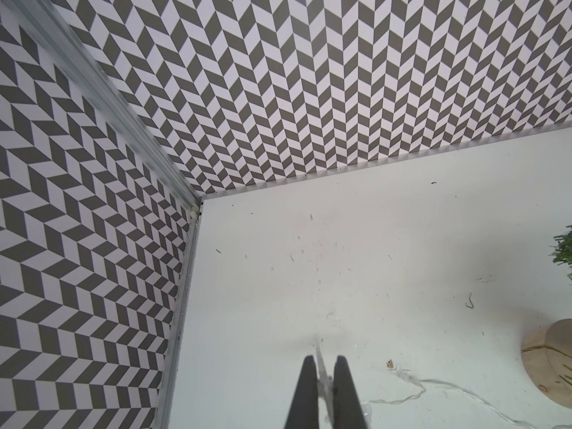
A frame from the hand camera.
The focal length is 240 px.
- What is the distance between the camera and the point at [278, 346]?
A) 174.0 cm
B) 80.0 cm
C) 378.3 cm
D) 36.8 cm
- D
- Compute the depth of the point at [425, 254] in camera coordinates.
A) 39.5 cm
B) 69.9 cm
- A
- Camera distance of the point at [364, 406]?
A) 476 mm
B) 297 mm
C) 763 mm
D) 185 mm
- B
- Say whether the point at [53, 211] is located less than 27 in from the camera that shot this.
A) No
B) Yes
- B
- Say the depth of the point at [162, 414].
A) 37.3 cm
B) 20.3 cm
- A
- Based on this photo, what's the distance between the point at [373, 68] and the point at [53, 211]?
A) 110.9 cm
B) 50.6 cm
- B
